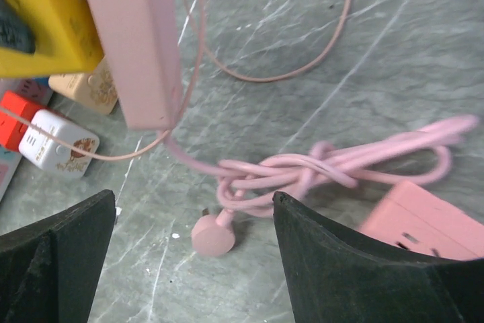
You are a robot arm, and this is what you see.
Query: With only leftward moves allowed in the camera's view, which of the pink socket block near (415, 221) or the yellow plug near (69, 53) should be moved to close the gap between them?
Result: the pink socket block
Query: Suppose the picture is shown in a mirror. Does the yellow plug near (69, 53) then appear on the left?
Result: no
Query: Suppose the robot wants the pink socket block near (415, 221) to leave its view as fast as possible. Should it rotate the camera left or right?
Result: left
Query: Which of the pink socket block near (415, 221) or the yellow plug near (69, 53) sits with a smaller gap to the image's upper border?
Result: the yellow plug
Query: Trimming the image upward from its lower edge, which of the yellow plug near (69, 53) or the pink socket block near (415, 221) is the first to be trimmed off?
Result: the pink socket block
